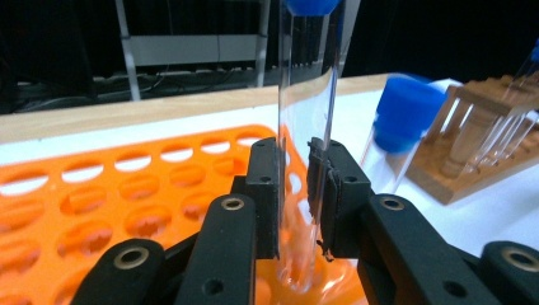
**Quick check: width of the blue cap at (412,99), in millimetres?**
About 14 mm.

**Longest side of the blue cap at (412,99) — how long, in millimetres?**
About 21 mm.

**Please tell me the depth of the blue cap at (412,99) as seen from the camera. Give it in millimetres.**
About 69 mm.

